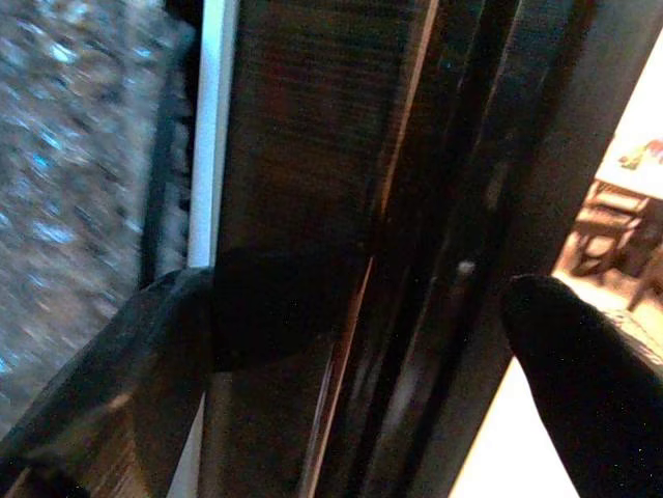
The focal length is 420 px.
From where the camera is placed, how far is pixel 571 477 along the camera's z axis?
73 mm

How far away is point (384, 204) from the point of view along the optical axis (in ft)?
0.27

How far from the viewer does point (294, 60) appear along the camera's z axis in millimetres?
72

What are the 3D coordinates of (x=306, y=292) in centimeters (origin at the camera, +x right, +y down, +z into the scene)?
(-0.5, 0.9, 8.5)

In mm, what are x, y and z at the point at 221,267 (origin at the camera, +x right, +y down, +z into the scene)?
(-22, 4, 83)

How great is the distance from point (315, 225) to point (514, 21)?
54 millimetres

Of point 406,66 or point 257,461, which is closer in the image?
point 406,66

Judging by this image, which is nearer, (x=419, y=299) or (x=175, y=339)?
(x=175, y=339)

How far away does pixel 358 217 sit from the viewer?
8.0cm

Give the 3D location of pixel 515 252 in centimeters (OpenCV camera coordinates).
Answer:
(4.2, 0.2, 9.5)

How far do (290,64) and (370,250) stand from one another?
38mm

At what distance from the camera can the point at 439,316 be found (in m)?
0.10

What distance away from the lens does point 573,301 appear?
0.08 m

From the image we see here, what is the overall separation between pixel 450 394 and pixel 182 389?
0.07 meters

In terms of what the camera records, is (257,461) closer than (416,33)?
No

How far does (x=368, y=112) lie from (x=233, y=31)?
0.090ft

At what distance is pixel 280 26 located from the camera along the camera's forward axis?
7.0 centimetres

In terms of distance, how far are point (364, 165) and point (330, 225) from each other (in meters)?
0.01

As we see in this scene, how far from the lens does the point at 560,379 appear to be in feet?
0.26

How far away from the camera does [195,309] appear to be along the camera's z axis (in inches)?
3.18
